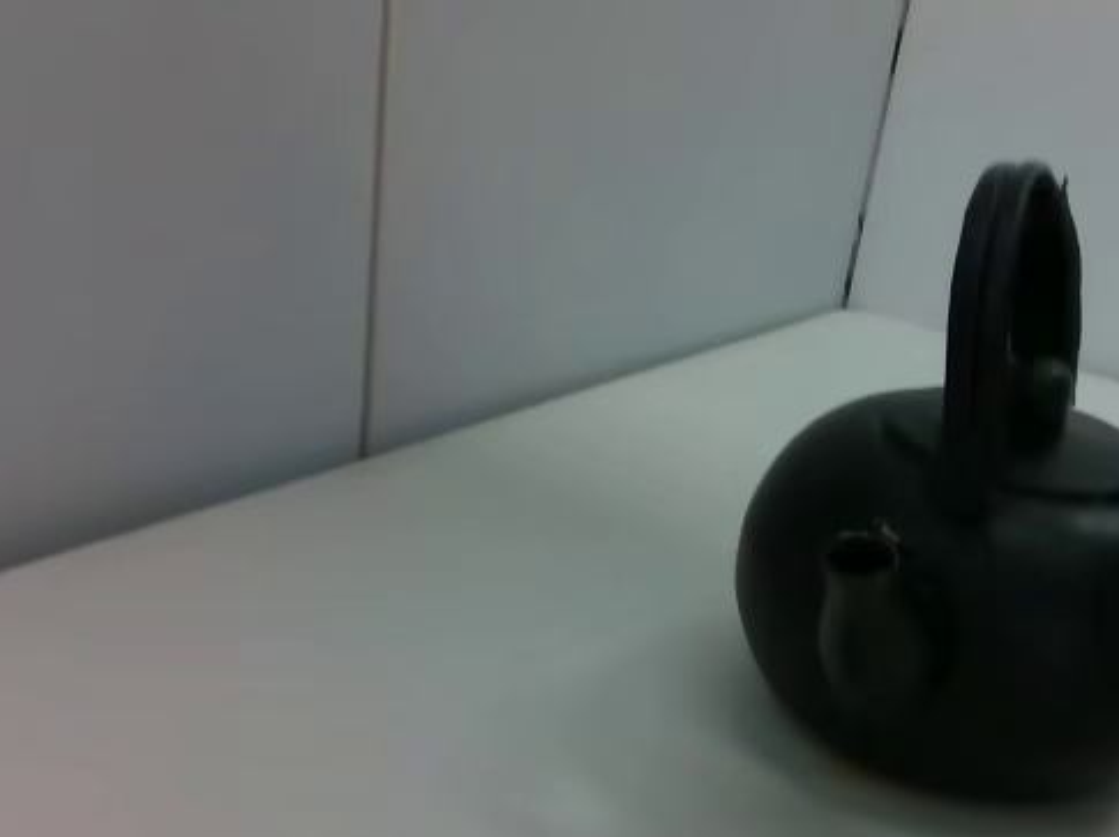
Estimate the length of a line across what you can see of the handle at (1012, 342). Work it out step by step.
Physical size ≈ 7.4 cm
Opposite edges: (1005, 467), (1023, 165)
Size in pixels = sqrt((1023 - 1005)^2 + (467 - 165)^2) = 303 px
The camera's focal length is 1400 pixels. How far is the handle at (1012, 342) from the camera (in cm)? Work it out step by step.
Distance = focal length * physical size / size in pixels = 1400 * 7.4 / 303 = 34.2 cm
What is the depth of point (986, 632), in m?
0.327
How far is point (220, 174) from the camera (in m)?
0.431
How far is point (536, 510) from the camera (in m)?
0.507
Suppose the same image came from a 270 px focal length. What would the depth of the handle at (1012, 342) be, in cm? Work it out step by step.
Distance = focal length * physical size / size in pixels = 270 * 7.4 / 303 = 6.6 cm
